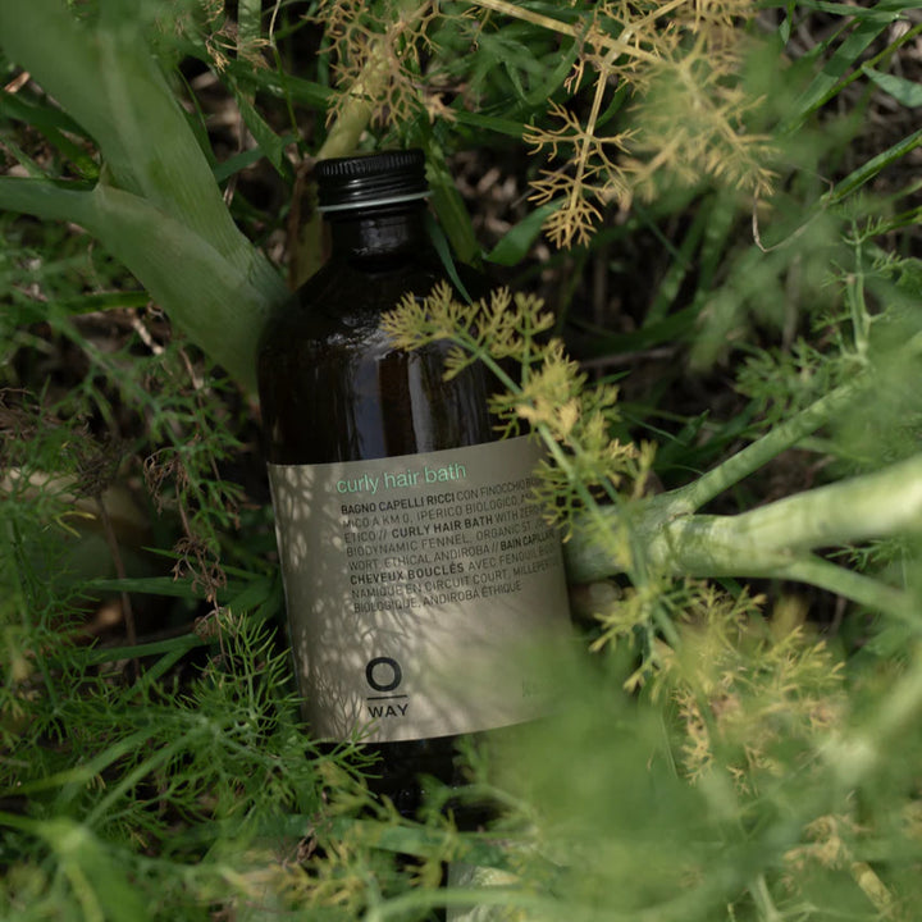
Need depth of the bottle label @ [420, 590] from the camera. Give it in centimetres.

34.5 cm.

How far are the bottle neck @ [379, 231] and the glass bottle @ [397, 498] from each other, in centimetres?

6.1 cm.

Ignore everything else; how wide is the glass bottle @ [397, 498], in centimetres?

5.5 cm.

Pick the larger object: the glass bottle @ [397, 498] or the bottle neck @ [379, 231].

The glass bottle.

